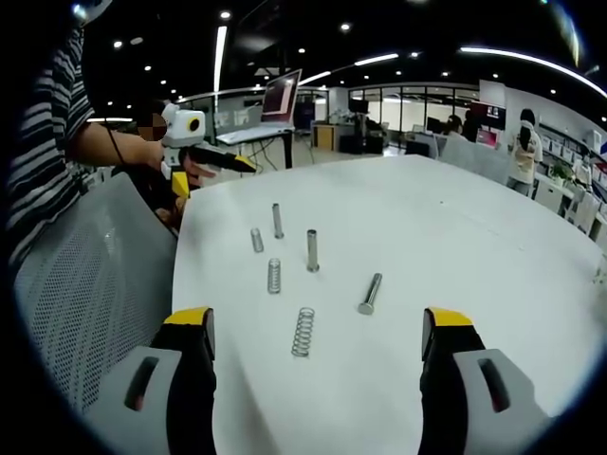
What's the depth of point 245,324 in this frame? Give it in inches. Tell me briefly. About 7.3 in from the camera.
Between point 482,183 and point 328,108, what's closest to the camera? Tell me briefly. Closer: point 482,183
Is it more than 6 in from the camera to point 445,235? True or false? True
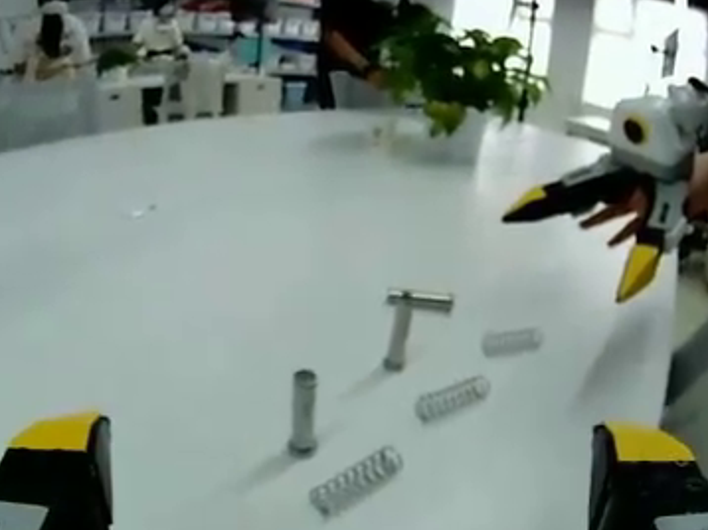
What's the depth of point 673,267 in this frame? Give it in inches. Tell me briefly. About 19.3 in from the camera.
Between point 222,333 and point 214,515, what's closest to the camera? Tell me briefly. Closer: point 214,515
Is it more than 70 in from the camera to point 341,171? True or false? False
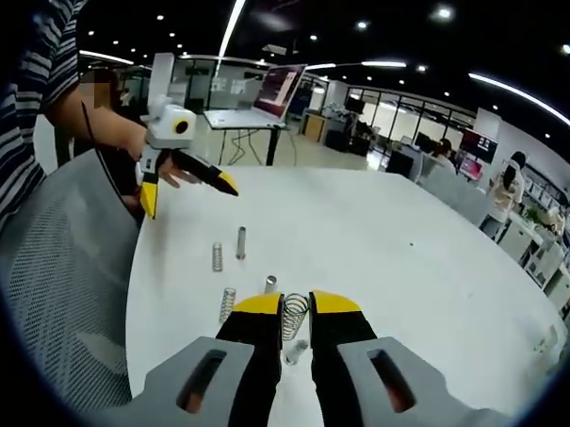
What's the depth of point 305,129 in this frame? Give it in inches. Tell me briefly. About 208.6 in from the camera.
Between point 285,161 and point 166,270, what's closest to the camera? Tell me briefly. Closer: point 166,270
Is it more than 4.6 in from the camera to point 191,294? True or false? True
